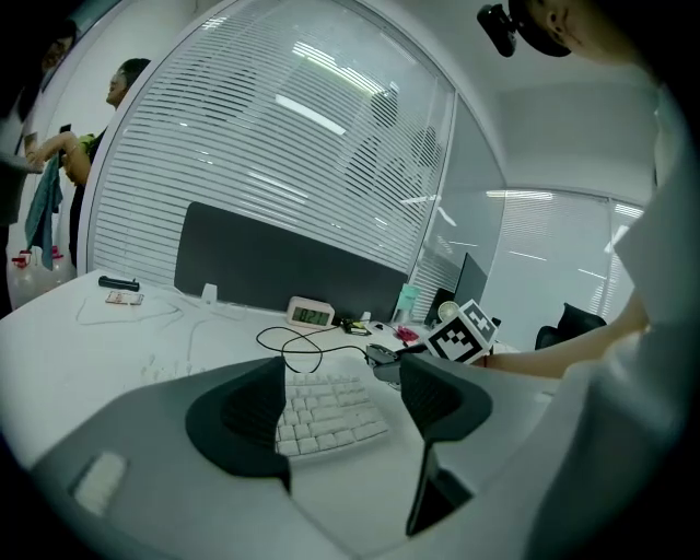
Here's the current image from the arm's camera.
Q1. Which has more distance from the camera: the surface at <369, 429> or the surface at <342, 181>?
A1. the surface at <342, 181>

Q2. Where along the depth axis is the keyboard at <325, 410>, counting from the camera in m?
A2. approx. 0.195 m

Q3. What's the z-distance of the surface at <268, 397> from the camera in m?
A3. approx. 0.065 m

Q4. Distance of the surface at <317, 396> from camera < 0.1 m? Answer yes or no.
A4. no

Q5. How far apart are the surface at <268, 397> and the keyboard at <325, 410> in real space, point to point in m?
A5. approx. 0.184 m

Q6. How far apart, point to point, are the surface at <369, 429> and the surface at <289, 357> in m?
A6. approx. 0.215 m

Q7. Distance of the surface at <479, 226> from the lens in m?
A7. approx. 1.104 m

